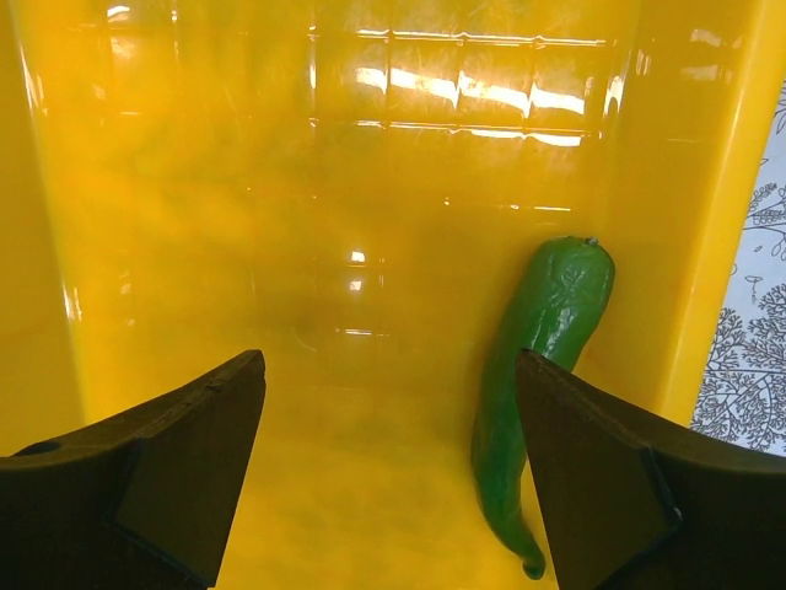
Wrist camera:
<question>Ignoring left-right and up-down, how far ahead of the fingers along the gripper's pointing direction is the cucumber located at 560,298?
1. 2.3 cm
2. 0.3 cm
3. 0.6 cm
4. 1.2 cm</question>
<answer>1</answer>
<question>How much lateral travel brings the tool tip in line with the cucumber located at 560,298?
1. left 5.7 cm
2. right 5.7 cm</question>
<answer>2</answer>
